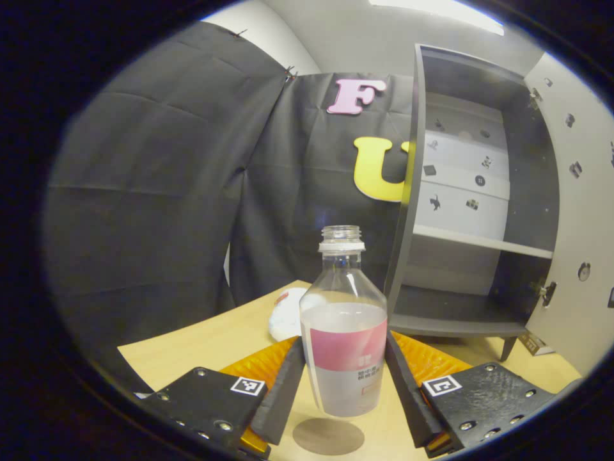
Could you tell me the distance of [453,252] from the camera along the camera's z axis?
0.49 m

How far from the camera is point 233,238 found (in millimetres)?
1061

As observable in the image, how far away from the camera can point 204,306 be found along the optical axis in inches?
33.92

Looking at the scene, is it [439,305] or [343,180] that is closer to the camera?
[439,305]

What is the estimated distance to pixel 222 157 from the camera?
2.832ft

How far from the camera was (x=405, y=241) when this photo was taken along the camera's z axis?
0.32 m

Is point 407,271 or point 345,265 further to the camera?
point 407,271

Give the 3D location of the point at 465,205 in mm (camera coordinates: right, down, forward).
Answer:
(485, -93, 488)

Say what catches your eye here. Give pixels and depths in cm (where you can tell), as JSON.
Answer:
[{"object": "round brown coaster", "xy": [327, 436]}, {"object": "bottle", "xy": [343, 332], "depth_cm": 10.3}, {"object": "desk", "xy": [204, 349], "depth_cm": 34.3}]

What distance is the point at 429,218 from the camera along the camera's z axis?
53.9cm

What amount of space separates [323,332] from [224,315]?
524 millimetres

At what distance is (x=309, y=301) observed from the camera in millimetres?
121

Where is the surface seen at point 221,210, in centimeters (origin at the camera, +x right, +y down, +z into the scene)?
(-41.8, -10.9, 92.8)

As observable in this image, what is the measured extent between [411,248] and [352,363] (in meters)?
0.52

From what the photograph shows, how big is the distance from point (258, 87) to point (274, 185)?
0.70m

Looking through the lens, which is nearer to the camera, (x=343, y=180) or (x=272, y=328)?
(x=272, y=328)

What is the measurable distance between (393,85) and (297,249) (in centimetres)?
115.6

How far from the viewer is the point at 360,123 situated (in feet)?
2.80
